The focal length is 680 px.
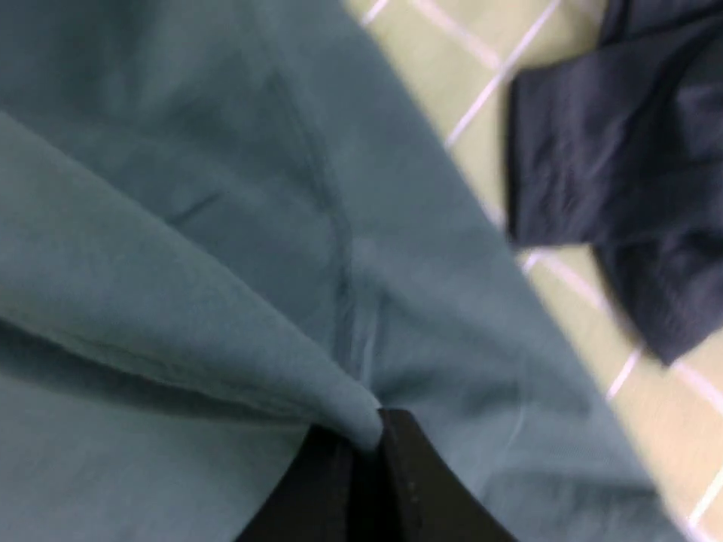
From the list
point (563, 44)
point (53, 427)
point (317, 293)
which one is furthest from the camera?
point (563, 44)

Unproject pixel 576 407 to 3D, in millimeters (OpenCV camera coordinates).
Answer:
(72, 46, 230)

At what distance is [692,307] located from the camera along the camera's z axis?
9.17 inches

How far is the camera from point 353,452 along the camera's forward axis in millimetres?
100

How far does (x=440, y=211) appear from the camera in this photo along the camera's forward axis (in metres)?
0.233

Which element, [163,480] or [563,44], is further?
[563,44]

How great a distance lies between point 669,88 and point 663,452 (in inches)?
4.89

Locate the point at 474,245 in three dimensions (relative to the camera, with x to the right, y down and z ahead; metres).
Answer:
(0.038, -0.009, 0.233)

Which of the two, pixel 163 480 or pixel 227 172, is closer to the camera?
pixel 163 480

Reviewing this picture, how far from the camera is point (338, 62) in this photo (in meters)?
0.232

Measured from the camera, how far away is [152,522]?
0.636 ft

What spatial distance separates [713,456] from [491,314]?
0.097 m

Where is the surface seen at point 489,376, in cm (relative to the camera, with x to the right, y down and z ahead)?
(4.2, 3.5, 22.4)

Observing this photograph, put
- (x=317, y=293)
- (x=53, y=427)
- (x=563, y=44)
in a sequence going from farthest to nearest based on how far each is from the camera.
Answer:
(x=563, y=44) > (x=317, y=293) > (x=53, y=427)

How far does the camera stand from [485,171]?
0.788ft

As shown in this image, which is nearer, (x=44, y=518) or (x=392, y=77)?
(x=44, y=518)

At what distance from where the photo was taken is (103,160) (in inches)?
8.35

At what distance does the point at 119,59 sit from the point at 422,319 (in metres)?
0.127

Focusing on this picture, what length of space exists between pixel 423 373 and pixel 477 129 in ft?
0.288

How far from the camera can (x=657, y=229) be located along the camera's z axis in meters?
0.231

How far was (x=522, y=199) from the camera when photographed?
23.7cm

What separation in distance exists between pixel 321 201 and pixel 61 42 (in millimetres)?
94

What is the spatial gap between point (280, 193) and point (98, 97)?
2.50 inches
